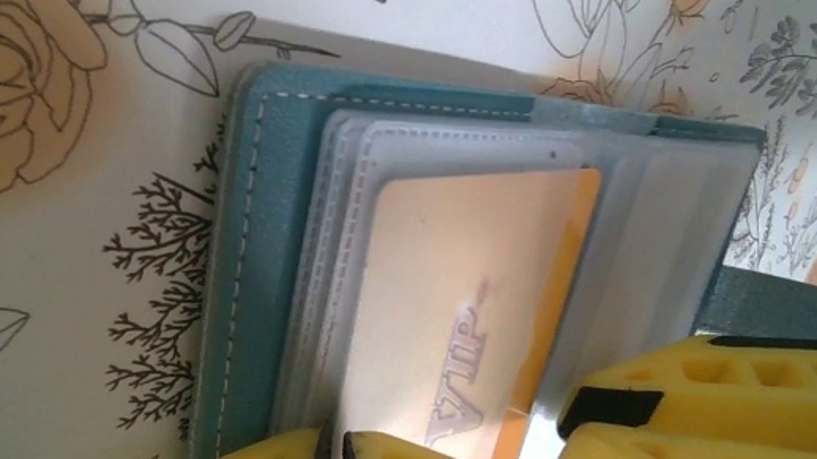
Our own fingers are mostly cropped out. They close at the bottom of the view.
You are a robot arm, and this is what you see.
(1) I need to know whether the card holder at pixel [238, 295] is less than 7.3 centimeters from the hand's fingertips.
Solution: yes
